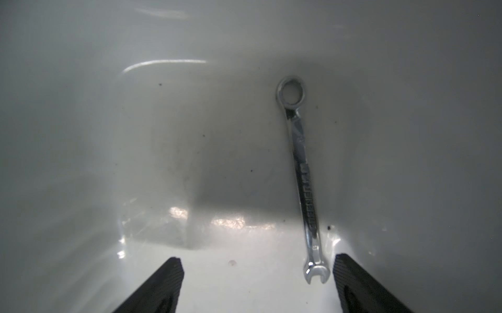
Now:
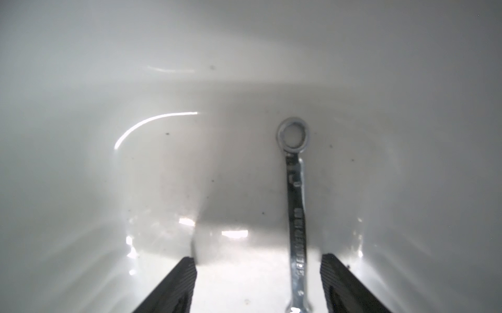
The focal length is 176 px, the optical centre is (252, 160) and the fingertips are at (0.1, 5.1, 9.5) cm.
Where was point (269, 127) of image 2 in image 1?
[269, 84]
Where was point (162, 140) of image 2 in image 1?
[154, 91]
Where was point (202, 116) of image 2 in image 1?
[198, 67]
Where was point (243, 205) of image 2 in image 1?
[243, 164]
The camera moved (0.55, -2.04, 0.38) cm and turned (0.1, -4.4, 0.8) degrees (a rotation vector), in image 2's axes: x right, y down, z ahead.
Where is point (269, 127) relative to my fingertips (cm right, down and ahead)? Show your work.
In image 1: (269, 84)
Lens distortion: small, but non-square pixels can throw off triangulation
Estimated depth: about 8.1 cm
Right of the camera = (x - centre x) * depth / focal length = (269 - 252) * 8.1 / 176 = 0.8 cm
Down from the camera = (y - centre y) * depth / focal length = (127 - 160) * 8.1 / 176 = -1.5 cm
Offset = (right, down, depth) - fingertips = (0.8, -1.5, 8.1) - (0.1, 5.1, 9.5) = (0.7, -6.6, -1.4) cm
Between the fingers? no
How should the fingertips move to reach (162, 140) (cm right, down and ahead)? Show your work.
In image 1: (154, 91)
Lens distortion: small
Corrected for the turn = (154, 91) rotated by (-0.1, 4.4, -0.8) degrees = (170, 95)
Shift in y = 95 - 140 = -45 px
Pixels from centre = 95 - 160 = -65 px
Depth = (focal length * move down - pixels from centre * move ahead) / shift = (176 * (-2.04) - (-65) * 0.38) / (-45) = (-359.04 - (-24.7)) / (-45) = -334.34 / (-45) = 7.4 cm
Right of the camera = (x - centre x) * depth / focal length = (162 - 252) * 7.4 / 176 = -3.8 cm
Down from the camera = (y - centre y) * depth / focal length = (140 - 160) * 7.4 / 176 = -0.8 cm
Offset = (right, down, depth) - fingertips = (-3.8, -0.8, 7.4) - (0.1, 5.1, 9.5) = (-3.9, -5.9, -2.1) cm
Between the fingers? no
